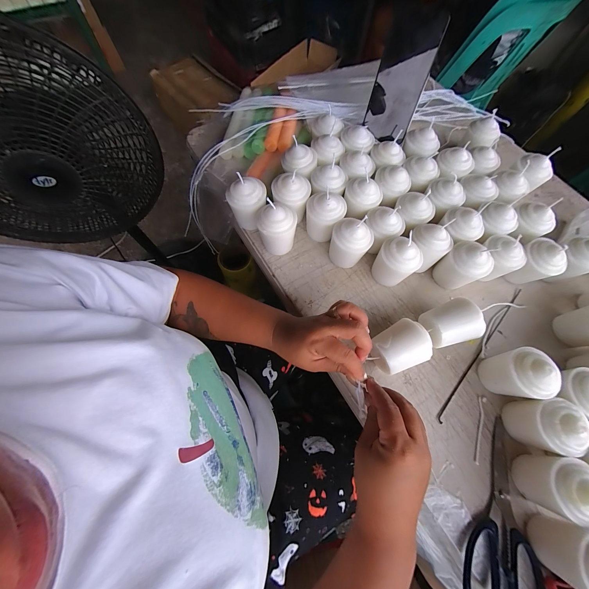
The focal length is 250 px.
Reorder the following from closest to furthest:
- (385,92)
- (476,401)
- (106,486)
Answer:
(106,486) < (476,401) < (385,92)

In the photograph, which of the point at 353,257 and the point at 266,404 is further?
the point at 266,404

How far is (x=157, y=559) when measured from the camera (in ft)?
0.522

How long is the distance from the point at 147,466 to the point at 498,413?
398 mm

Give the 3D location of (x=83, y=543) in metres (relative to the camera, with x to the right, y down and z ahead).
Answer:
(-0.121, 0.143, 0.144)

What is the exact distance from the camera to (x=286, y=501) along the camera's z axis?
0.364 metres

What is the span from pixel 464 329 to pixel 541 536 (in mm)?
225

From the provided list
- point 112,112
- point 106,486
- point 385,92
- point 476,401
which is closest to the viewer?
point 106,486

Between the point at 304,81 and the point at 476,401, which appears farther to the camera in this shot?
the point at 304,81

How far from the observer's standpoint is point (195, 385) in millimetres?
234

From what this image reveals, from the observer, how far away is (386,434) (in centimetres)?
22.7

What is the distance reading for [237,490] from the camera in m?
0.214

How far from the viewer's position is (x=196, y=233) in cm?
121.8

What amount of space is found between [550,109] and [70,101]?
1912 mm

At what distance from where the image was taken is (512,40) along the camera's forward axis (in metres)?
0.844

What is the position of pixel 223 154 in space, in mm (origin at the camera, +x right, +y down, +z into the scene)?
(-129, -253, 452)

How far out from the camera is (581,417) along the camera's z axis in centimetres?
26.4

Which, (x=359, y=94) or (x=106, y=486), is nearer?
(x=106, y=486)

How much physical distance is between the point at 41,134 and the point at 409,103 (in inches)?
24.82

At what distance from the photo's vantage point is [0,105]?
39.5 centimetres

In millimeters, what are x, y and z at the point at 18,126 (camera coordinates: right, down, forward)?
(-459, -280, 418)

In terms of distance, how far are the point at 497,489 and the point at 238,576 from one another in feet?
0.979

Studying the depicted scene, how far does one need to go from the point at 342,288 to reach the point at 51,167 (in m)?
0.581
